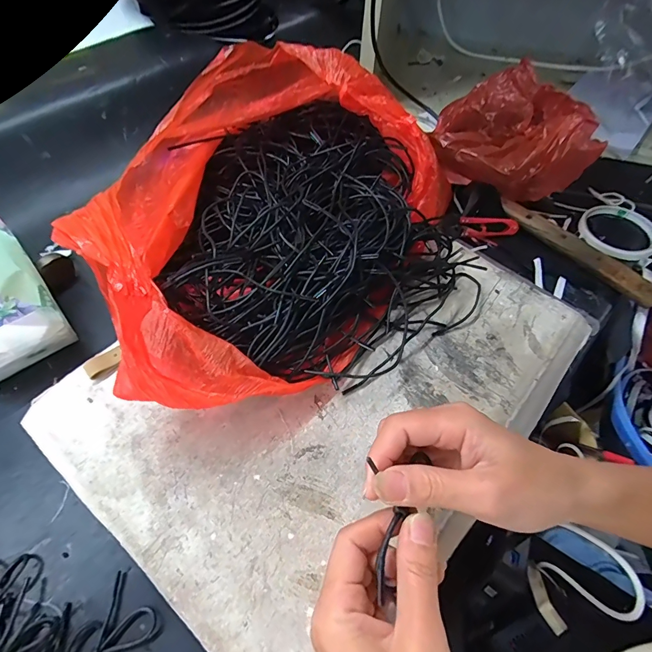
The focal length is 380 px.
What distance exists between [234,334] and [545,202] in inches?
16.84

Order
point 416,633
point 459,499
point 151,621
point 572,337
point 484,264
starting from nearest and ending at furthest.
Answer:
point 416,633 → point 459,499 → point 151,621 → point 572,337 → point 484,264

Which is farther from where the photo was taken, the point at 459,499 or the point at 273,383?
the point at 273,383

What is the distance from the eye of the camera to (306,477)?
284mm

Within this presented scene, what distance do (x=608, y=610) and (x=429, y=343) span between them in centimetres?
22.4

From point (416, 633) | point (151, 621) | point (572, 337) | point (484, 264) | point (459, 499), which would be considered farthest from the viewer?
point (484, 264)

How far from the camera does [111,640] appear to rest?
0.247 meters

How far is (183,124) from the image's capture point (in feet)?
1.316

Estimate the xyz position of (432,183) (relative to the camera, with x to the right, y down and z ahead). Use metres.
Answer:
(0.107, -0.144, 0.384)

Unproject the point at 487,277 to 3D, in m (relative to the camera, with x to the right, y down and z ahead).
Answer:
(0.165, -0.050, 0.392)

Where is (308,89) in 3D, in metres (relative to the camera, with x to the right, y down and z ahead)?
(-0.020, -0.265, 0.427)

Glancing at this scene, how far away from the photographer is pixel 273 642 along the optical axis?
0.764 feet

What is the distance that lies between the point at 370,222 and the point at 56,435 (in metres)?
0.313

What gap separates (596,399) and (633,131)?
390 mm

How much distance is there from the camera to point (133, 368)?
0.238m

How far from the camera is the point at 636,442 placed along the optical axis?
16.80 inches

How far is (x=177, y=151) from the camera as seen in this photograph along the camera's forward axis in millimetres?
398

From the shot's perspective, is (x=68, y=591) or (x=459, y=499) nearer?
(x=459, y=499)

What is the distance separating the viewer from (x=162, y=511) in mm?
268

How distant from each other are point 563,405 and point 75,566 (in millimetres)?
466

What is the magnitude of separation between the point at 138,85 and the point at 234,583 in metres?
0.569

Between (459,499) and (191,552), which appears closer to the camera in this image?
(459,499)

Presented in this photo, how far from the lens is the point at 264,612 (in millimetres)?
240
